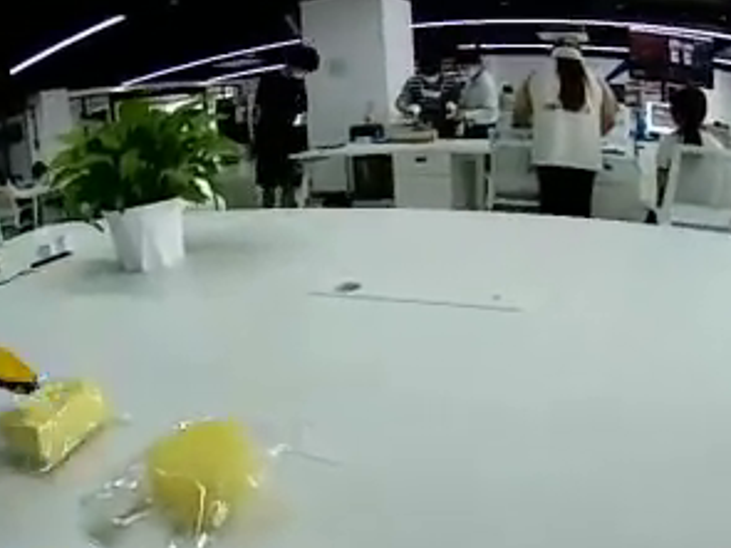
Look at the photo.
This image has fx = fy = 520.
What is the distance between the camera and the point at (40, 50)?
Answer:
The camera sees the point at (40, 50) at a depth of 15.6 feet.
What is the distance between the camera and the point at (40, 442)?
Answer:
The camera sees the point at (40, 442) at a depth of 1.2 feet.
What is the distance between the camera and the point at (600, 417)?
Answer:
The camera sees the point at (600, 417) at a depth of 1.3 feet.
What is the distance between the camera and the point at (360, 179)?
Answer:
The camera sees the point at (360, 179) at a depth of 14.6 feet.
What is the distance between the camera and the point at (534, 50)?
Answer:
The camera sees the point at (534, 50) at a depth of 19.1 feet.
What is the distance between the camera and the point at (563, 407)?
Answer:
The camera sees the point at (563, 407) at a depth of 1.4 feet.
